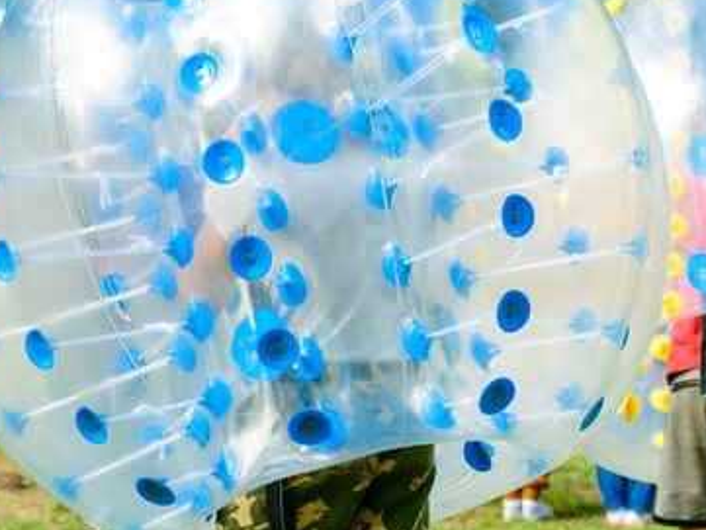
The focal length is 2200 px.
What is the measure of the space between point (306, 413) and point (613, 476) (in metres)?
6.95

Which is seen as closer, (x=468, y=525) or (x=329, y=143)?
(x=329, y=143)

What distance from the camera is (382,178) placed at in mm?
3906

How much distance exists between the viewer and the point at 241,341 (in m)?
3.90

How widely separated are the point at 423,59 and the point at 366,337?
0.53 m

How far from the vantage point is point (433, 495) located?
4671mm

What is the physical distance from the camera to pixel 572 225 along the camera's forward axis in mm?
4119

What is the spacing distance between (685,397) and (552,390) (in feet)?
6.12

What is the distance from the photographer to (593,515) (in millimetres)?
11008

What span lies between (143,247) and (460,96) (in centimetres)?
64

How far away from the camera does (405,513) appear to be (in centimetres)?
441

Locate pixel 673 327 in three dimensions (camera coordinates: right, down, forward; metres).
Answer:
(0.85, 0.17, 5.95)

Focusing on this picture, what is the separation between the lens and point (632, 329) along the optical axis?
14.3ft

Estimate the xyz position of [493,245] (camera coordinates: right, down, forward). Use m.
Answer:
(0.25, -0.04, 4.02)

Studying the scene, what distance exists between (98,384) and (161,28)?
662mm

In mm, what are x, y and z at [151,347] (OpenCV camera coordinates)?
(-362, 148, 3959)

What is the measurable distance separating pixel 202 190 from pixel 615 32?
3.28 ft

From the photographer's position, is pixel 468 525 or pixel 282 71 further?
pixel 468 525

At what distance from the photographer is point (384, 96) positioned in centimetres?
395

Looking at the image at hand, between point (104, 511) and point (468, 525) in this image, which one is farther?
point (468, 525)

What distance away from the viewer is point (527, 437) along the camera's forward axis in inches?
168
